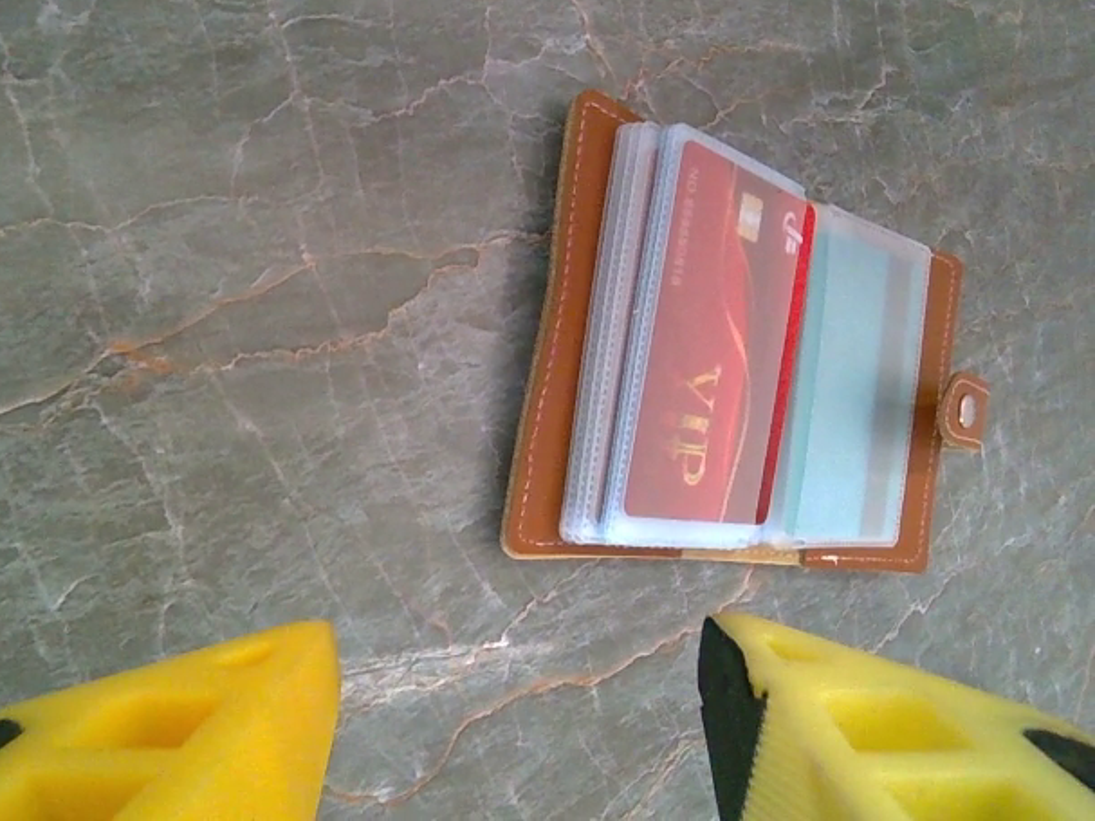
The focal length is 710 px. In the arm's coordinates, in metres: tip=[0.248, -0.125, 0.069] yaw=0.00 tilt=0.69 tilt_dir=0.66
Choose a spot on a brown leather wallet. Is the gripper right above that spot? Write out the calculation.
Brown leather wallet: at (947, 405)
Spot straight below the gripper: (360, 550)
Offset right in the picture ≈ 0.166 m
Offset up in the picture ≈ 0.022 m
Picture right, in the arm's axes = (cos(yaw), sin(yaw)) = (cos(0.00), sin(0.00)) = (1.000, 0.000)
Picture up, in the arm's axes = (-sin(yaw), cos(yaw)) = (0.000, 1.000)
Move = offset right × picture right + offset up × picture up = 0.166 × (1.000, 0.000) + 0.022 × (0.000, 1.000) = (0.166, 0.022) m
Goal = tip + move = (0.248, -0.125) + (0.166, 0.022) = (0.414, -0.103) m
Distance to move = √(0.166² + 0.022²) = 0.167 m
Lined up (within 0.02 m)? 0.167 ≥ 0.02, so no
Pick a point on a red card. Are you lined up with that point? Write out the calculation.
Red card: at (711, 406)
Spot straight below the gripper: (360, 550)
Offset right in the picture ≈ 0.082 m
Offset up in the picture ≈ 0.026 m
Picture right, in the arm's axes = (cos(yaw), sin(yaw)) = (cos(0.00), sin(0.00)) = (1.000, 0.000)
Picture up, in the arm's axes = (-sin(yaw), cos(yaw)) = (0.000, 1.000)
Move = offset right × picture right + offset up × picture up = 0.082 × (1.000, 0.000) + 0.026 × (0.000, 1.000) = (0.082, 0.026) m
Goal = tip + move = (0.248, -0.125) + (0.082, 0.026) = (0.330, -0.099) m
Distance to move = √(0.082² + 0.026²) = 0.086 m
Lined up (within 0.02 m)? 0.086 ≥ 0.02, so no
